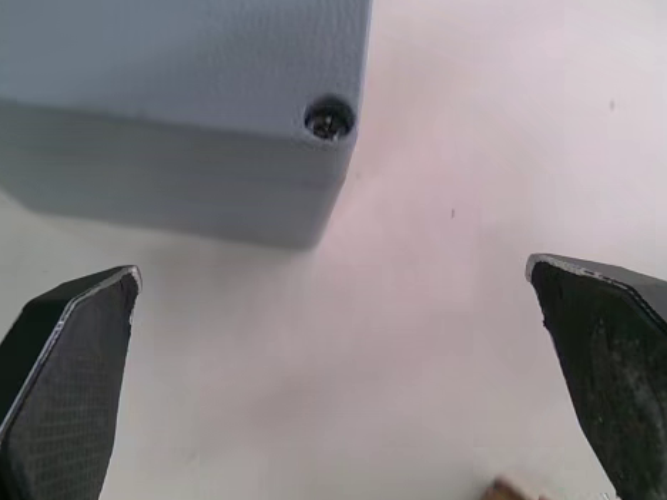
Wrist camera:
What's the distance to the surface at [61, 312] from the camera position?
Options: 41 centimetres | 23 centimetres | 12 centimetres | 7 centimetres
7 centimetres
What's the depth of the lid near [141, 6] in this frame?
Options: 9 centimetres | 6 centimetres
9 centimetres
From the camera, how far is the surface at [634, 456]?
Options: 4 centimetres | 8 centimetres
8 centimetres
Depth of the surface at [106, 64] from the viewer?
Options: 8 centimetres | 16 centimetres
8 centimetres
